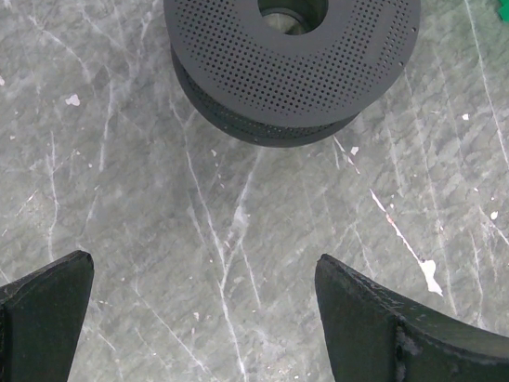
Along the approach direction, how far is the black spool past the fingertips?
199 mm in the pointing direction.

Which way is the black spool from the fingertips, left or right, and how far?
From here, 59 mm to the right.

